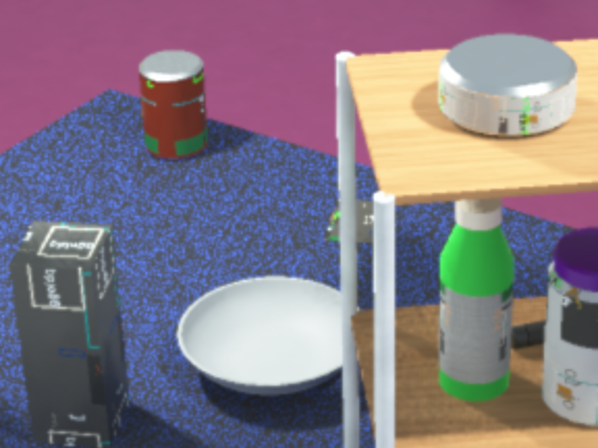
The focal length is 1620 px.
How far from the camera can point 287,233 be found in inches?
68.08

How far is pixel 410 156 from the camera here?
3.237ft

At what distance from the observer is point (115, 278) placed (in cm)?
141.0

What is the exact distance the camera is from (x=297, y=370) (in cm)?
151.5

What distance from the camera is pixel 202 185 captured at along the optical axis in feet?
5.976

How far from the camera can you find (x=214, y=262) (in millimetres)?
1684

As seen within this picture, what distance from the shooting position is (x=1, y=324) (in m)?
1.598
